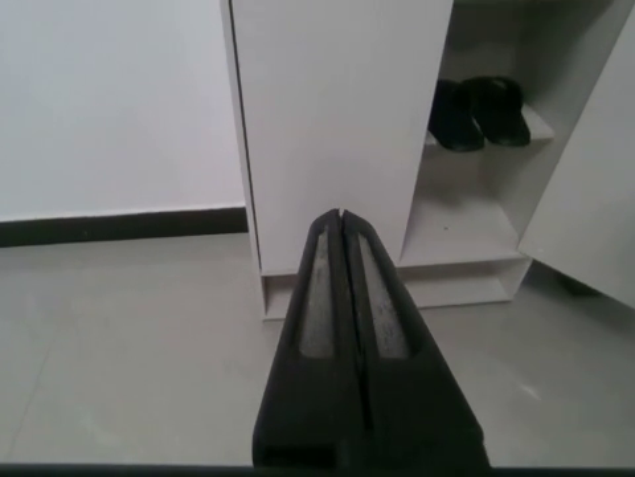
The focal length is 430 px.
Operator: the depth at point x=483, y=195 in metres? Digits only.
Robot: 1.009
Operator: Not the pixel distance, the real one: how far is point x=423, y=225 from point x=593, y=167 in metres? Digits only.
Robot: 0.326
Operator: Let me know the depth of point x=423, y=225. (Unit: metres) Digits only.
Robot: 0.938
